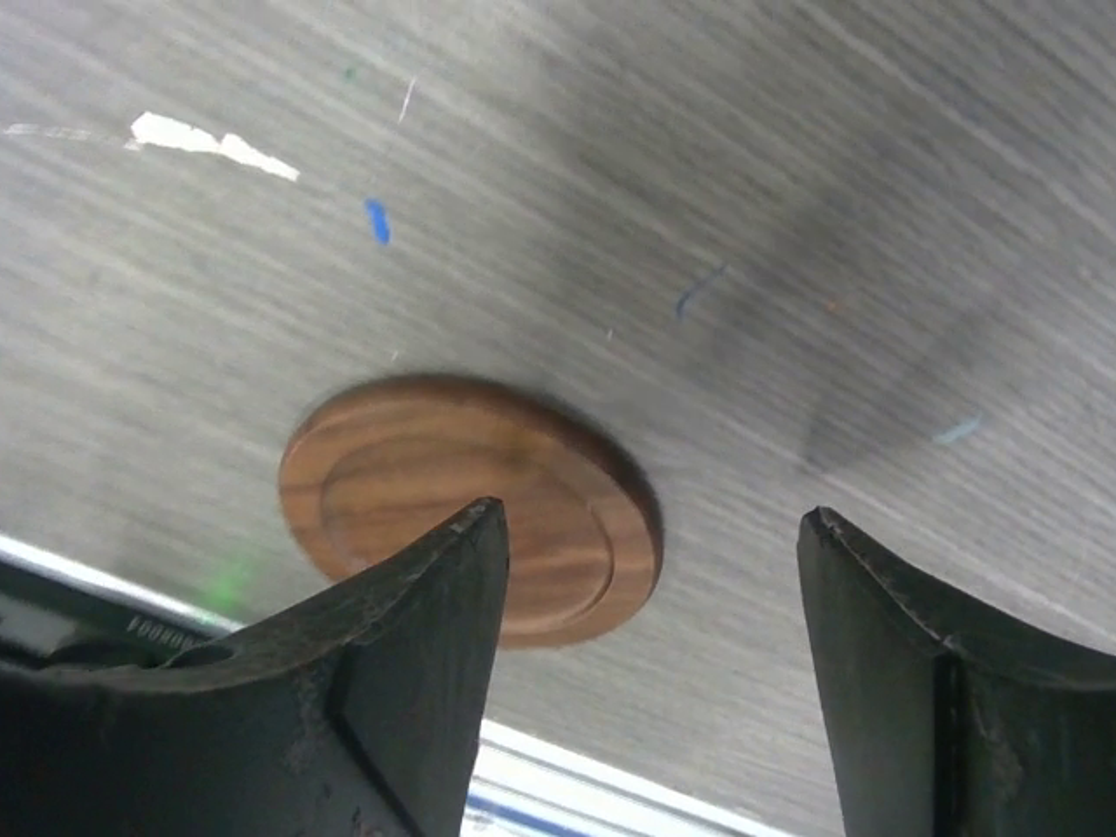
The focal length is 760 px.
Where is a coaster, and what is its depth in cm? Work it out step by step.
Pixel: (421, 443)
Endpoints: (295, 433), (655, 576)
Apparent span = sqrt((655 - 295)^2 + (576 - 433)^2) = 387 px
Physical span: about 8.6 cm
Depth = focal length * physical span / apparent span = 760 * 8.6 / 387 = 16.9 cm
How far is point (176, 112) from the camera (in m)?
0.12
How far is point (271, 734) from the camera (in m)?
0.06
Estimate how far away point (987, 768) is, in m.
0.06
